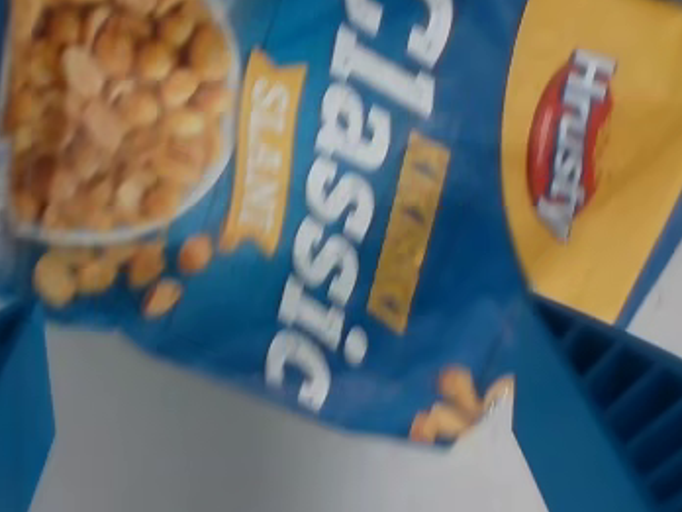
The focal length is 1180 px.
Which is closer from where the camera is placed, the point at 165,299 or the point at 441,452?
the point at 165,299

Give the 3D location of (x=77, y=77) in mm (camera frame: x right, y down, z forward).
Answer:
(-70, -47, 315)

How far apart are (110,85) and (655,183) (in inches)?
5.67

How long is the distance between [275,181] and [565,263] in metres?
0.081

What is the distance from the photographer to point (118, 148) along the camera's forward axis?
32.3cm

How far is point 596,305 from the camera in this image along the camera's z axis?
1.045 feet

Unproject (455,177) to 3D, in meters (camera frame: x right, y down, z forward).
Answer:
(0.030, -0.021, 0.318)

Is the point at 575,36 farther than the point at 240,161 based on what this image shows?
No

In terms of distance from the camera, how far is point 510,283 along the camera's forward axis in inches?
12.60

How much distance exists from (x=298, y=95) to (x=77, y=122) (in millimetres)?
61

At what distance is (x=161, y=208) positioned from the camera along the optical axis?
331mm

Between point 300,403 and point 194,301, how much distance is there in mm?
42

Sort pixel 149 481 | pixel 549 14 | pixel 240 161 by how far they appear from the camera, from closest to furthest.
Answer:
pixel 549 14
pixel 240 161
pixel 149 481

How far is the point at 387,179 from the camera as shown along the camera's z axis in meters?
0.321

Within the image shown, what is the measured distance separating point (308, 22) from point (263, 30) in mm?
12

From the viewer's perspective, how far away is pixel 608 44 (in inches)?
11.90

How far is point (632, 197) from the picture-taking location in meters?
0.310

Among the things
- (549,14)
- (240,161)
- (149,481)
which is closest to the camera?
(549,14)

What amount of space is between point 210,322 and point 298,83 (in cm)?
7.5

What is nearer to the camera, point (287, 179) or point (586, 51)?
point (586, 51)

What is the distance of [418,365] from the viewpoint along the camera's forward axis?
330 millimetres

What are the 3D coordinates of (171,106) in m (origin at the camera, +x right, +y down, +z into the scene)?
(-0.045, -0.040, 0.316)

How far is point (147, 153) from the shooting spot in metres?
0.323
